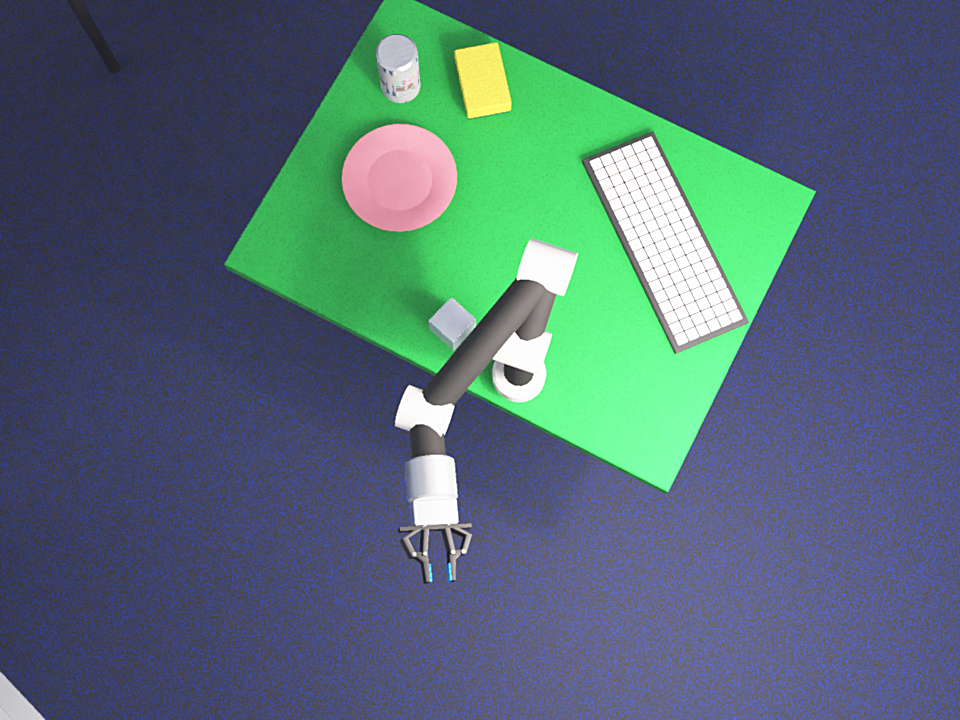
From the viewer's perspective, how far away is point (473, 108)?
6.917ft

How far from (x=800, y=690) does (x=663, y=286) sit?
1035mm

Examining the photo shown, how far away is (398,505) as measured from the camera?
270.6 centimetres

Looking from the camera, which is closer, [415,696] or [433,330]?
[433,330]

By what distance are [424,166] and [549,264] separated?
440 mm

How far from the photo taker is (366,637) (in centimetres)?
263.9

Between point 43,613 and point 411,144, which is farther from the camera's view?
point 43,613

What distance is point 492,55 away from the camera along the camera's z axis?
2.132 meters

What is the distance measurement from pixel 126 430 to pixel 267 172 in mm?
654

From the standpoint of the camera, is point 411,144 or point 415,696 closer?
point 411,144

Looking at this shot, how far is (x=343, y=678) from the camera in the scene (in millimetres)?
2618

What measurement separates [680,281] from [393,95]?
0.563m

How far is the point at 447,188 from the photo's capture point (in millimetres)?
2096

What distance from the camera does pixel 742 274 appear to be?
6.806ft

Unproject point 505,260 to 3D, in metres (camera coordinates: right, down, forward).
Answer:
(0.041, -0.162, 2.080)

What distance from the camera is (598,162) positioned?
2104mm

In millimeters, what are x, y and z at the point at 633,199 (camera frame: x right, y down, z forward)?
(250, -262, 2090)

